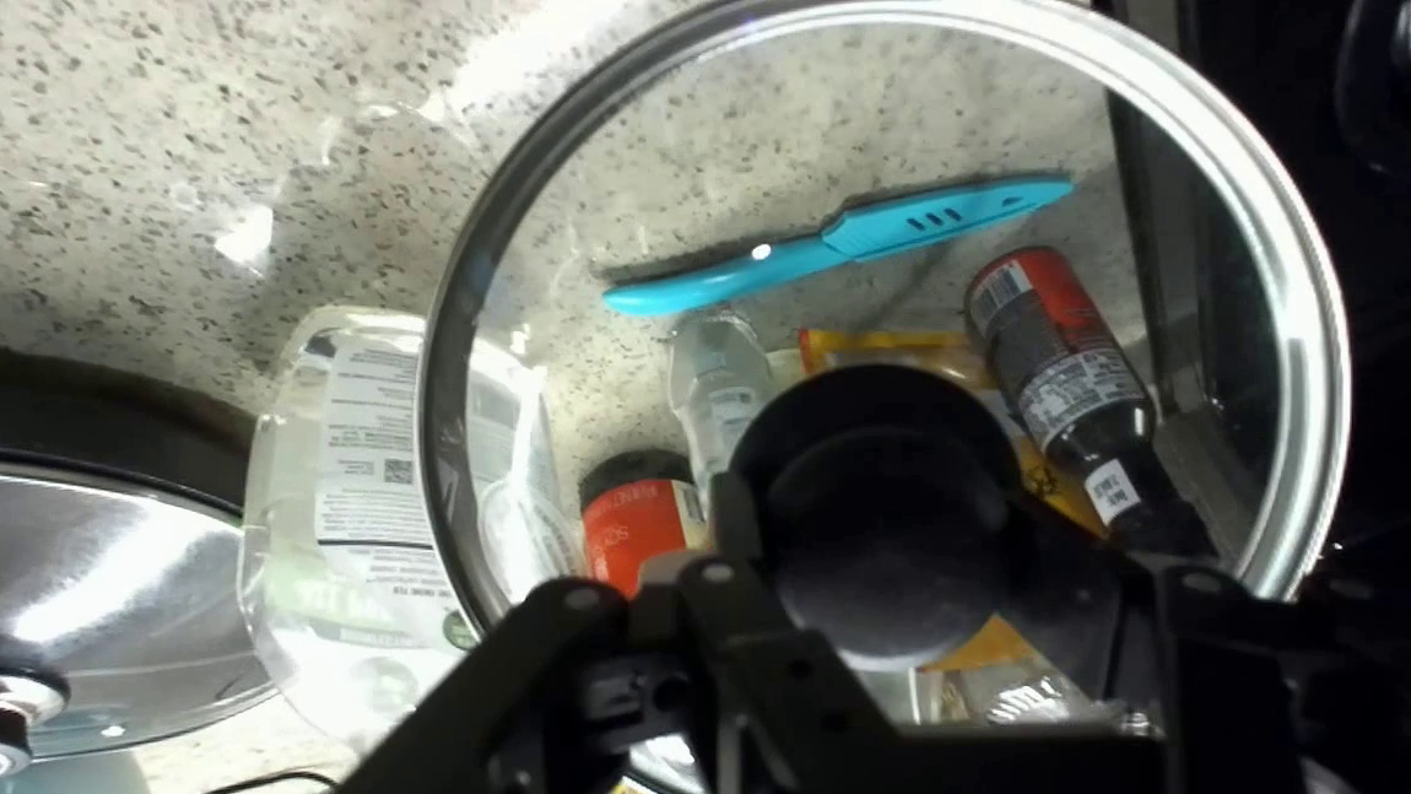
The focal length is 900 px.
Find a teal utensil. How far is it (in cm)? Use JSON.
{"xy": [888, 228], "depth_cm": 36.9}
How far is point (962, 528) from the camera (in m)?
0.151
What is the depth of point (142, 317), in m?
0.330
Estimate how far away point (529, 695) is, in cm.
9.9
